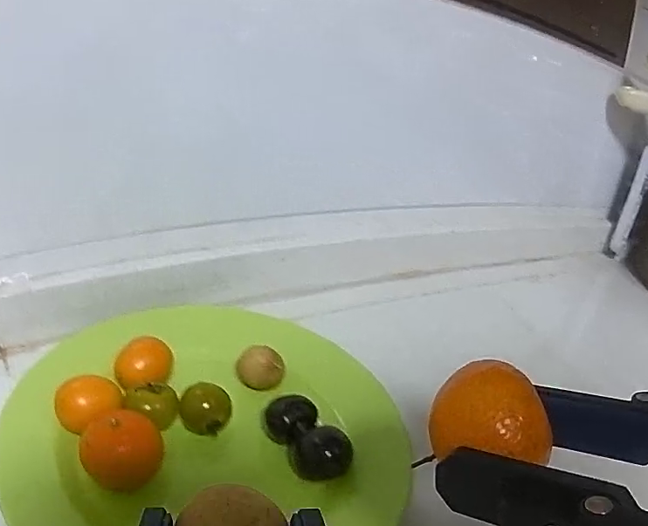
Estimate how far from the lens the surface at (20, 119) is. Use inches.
10.4
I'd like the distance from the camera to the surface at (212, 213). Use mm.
366
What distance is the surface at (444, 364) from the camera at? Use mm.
376
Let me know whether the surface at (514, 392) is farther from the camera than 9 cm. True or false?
true
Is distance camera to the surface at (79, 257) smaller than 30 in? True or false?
true
